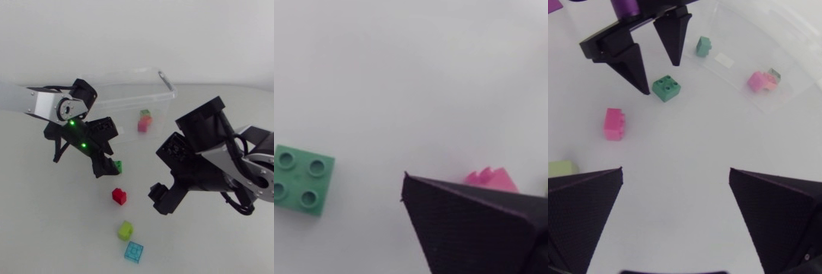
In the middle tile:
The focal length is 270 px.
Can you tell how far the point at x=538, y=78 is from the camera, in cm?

22

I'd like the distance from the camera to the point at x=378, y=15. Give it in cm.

19

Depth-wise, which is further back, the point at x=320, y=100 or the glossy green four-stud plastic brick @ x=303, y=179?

point at x=320, y=100

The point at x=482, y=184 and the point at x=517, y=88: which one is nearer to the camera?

point at x=482, y=184

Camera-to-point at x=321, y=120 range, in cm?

15

